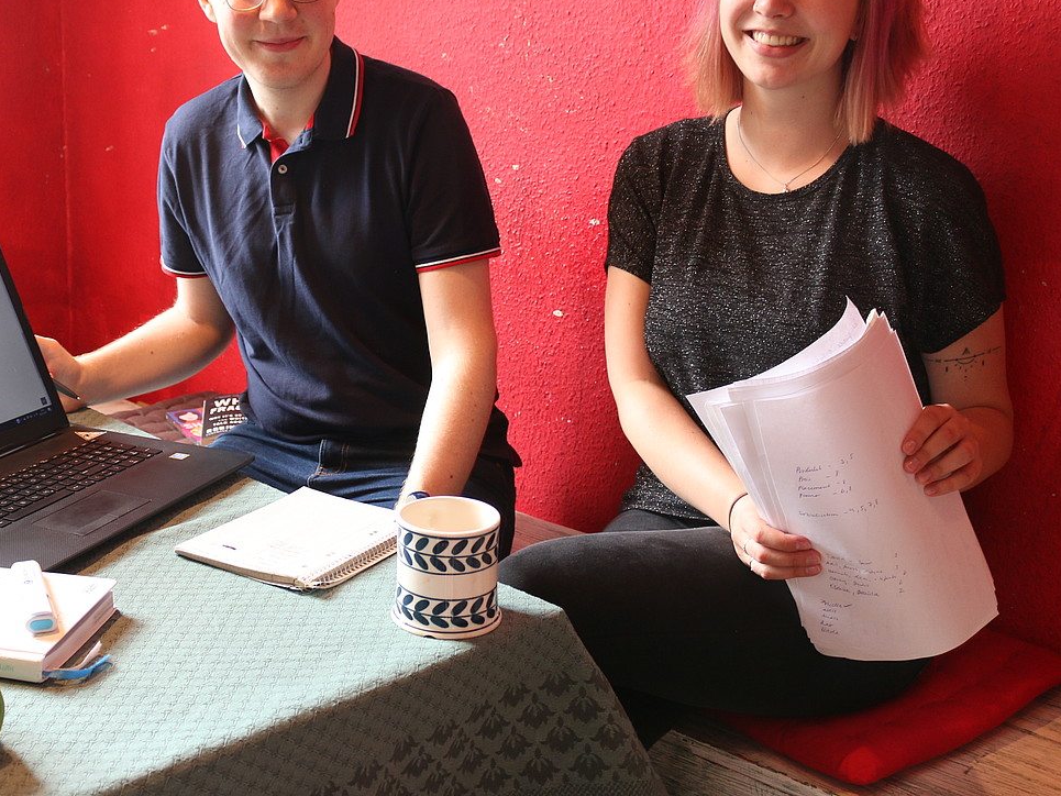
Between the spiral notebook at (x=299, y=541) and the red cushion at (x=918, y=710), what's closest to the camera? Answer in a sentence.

In the comparison between the spiral notebook at (x=299, y=541) and the red cushion at (x=918, y=710), the closer to the camera is the spiral notebook.

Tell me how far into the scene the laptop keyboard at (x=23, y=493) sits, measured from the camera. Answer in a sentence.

The z-distance from the camera to the laptop keyboard at (x=23, y=493) is 5.5 feet.

